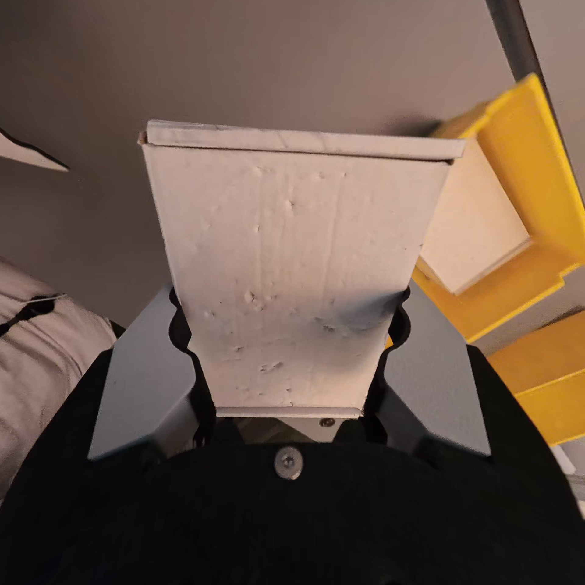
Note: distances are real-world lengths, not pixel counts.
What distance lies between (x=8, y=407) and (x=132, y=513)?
47.7cm

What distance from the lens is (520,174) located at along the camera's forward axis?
0.244 meters

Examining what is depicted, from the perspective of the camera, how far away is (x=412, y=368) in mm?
75

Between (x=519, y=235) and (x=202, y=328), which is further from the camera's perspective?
(x=519, y=235)

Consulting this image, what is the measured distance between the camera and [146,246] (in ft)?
1.072

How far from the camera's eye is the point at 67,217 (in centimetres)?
30.3

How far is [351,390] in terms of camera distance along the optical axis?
146 mm

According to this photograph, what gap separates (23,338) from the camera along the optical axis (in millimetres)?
370

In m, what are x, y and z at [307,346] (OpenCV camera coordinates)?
(0.008, 0.028, 0.128)

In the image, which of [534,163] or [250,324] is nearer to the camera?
[250,324]

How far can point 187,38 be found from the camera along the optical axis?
23.3 cm

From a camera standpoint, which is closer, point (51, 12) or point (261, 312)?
point (261, 312)

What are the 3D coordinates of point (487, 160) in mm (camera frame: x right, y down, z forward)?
(203, -138, 256)

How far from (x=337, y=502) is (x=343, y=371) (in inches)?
3.77

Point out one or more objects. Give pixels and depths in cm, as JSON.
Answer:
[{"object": "white mailer box", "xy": [294, 253], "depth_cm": 10.2}, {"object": "yellow mailer box", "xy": [506, 196], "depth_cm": 26.5}, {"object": "grey bench", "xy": [221, 63], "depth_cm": 24.3}]

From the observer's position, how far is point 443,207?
26.8 centimetres

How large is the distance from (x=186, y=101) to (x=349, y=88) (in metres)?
0.171

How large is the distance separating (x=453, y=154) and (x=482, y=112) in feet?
0.594
